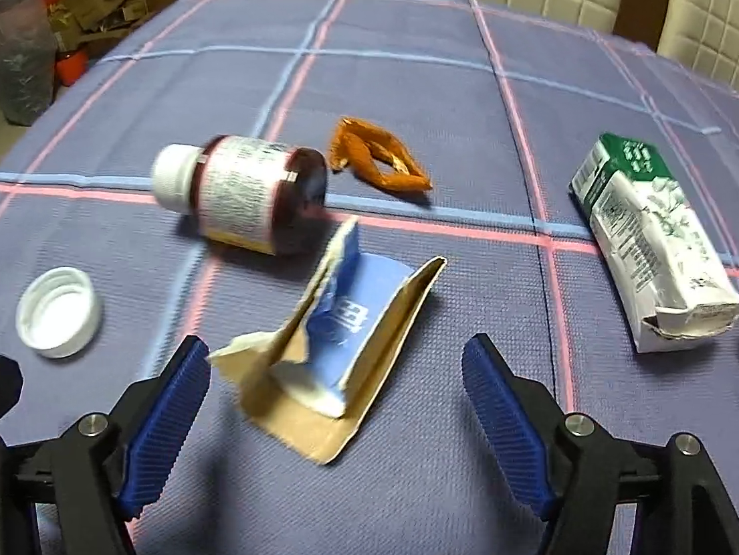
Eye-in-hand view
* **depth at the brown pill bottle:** 14.6 cm
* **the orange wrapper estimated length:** 5.4 cm
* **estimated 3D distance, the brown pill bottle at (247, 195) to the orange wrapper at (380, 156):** 8.8 cm
